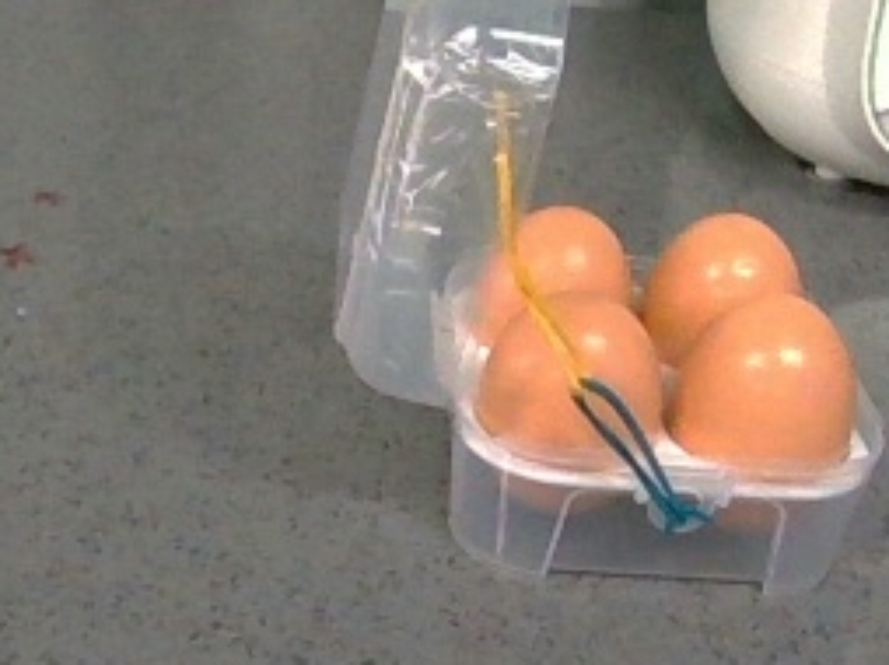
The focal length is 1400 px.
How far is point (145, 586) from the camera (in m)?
0.32
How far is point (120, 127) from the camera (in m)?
0.57
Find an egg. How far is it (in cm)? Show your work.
Location: (768, 376)
Edges: (673, 385), (855, 385)
Span in pixels = 855 - 673 = 182 px
Physical span ≈ 4.0 cm
Depth = focal length · physical span / span in pixels = 1400 · 4.0 / 182 = 30.8 cm
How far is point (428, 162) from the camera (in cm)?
28.4
